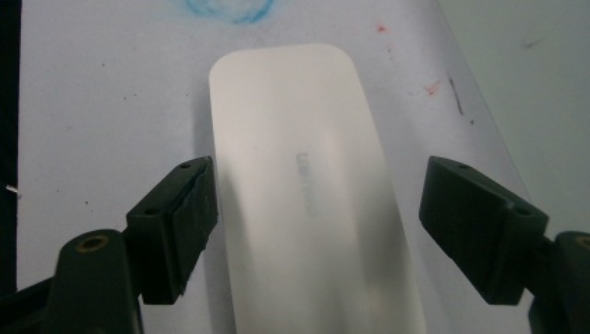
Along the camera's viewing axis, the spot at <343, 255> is 0.104 m out.
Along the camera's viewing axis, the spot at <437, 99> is 0.155 m out.
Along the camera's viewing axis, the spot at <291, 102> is 0.119 m out.
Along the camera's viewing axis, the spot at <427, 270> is 0.129 m out.
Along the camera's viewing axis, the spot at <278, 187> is 0.108 m out.
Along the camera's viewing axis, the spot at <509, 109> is 0.143 m out.
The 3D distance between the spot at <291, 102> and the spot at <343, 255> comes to 0.061 m.
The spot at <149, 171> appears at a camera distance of 0.134 m.
